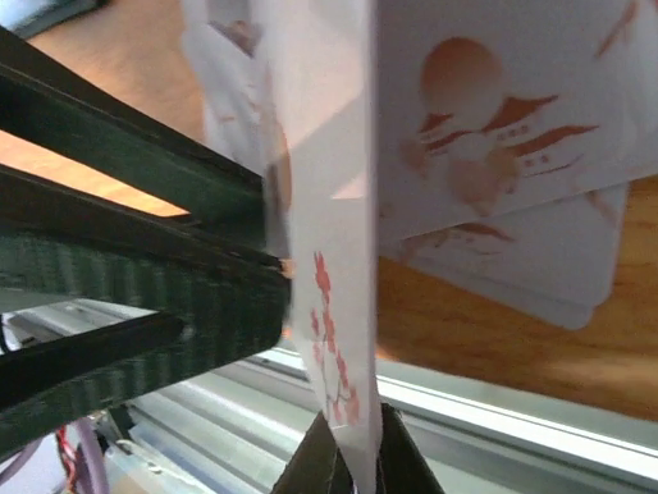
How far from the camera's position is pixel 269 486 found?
19.1 cm

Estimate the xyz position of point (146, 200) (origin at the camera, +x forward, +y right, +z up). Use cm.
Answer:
(15.8, -5.6, 1.4)

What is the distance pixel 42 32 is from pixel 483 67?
0.14 metres

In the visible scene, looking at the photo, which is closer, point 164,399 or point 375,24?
point 375,24

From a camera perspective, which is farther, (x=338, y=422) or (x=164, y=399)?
(x=164, y=399)

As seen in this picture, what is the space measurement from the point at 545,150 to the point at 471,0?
0.02 metres

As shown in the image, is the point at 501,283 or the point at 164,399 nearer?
the point at 501,283

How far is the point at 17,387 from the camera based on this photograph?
0.249 ft

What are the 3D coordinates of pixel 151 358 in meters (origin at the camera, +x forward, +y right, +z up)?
(0.076, -0.026, -0.017)

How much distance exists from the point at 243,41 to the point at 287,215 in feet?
0.11

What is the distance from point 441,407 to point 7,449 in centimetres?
9.1

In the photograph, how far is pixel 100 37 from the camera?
137 mm

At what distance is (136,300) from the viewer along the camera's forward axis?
6.8 cm

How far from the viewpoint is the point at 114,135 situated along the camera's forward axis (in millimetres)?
88

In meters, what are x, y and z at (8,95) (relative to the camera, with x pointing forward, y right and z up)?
(0.082, -0.051, 0.024)

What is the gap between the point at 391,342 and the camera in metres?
0.10

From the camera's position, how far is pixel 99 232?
64 mm

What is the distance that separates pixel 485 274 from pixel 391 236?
18 mm

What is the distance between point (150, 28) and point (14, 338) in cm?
38.8

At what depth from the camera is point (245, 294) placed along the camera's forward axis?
7.4cm

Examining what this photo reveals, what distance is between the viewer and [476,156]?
0.07 m
